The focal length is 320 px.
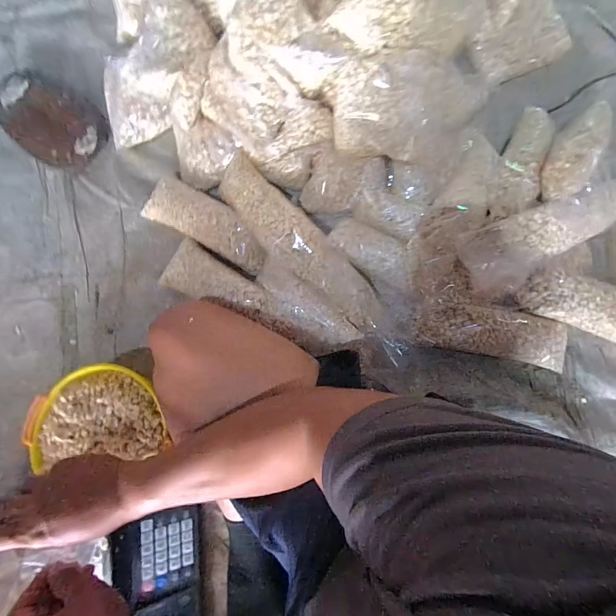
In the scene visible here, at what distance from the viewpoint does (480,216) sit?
0.48 m

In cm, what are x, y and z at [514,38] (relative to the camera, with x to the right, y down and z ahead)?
(36.5, -47.7, 56.5)

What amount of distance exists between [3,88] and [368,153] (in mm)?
667

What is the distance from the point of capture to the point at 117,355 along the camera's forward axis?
0.57m

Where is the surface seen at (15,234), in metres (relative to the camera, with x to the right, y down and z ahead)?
(-0.537, -0.135, 0.585)

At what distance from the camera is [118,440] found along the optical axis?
46.3 cm

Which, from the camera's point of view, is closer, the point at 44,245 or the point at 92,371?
the point at 92,371

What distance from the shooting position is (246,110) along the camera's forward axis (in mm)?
500

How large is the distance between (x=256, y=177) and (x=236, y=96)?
4.74 inches

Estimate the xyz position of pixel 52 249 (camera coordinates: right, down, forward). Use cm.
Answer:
(-47.1, -10.7, 58.7)

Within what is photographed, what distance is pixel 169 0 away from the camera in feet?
1.61

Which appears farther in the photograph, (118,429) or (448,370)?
(448,370)

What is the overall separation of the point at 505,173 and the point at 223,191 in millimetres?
453

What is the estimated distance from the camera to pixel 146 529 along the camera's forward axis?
0.47 meters

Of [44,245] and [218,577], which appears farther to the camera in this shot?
[44,245]

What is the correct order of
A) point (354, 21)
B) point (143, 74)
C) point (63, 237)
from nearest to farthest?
point (354, 21) → point (143, 74) → point (63, 237)

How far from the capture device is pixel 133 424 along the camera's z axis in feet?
1.52

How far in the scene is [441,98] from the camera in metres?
0.49

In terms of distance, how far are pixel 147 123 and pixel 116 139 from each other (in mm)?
66

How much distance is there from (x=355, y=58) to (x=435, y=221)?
0.26 meters

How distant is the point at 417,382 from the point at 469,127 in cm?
43.6

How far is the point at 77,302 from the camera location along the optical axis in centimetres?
57.3

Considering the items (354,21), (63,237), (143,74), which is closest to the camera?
(354,21)
